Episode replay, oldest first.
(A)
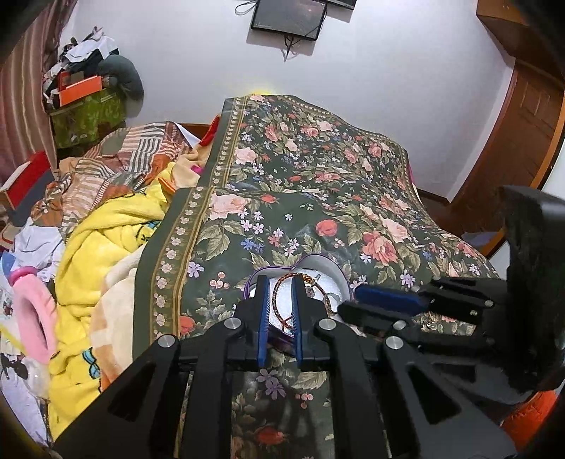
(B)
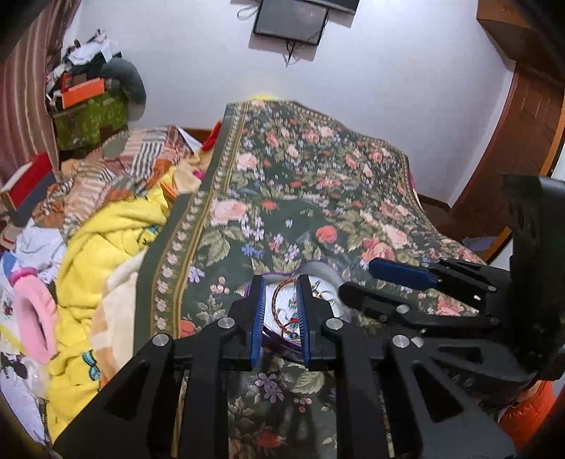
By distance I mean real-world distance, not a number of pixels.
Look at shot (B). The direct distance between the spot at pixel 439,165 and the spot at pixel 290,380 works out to 216.6 cm.
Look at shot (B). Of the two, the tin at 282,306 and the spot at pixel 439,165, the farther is the spot at pixel 439,165.
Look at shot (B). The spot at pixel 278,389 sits 14.1 cm from the camera.
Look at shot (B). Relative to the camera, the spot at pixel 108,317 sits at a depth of 16.3 cm.
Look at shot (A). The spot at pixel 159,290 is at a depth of 17.8 cm.
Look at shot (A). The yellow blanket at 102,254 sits 22.7 cm from the camera.
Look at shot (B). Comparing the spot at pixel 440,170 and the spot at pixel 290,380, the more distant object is the spot at pixel 440,170.
